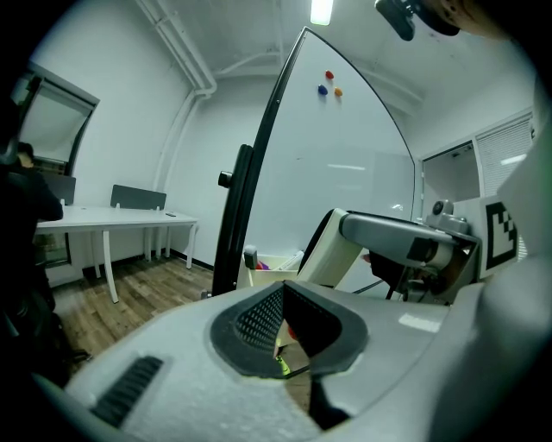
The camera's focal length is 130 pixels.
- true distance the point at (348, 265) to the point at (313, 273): 4.4 cm
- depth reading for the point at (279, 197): 22.2 cm
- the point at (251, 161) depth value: 18.9 cm
